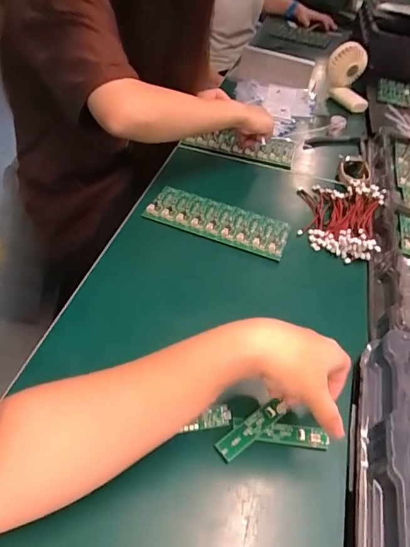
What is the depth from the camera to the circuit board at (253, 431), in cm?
35.7
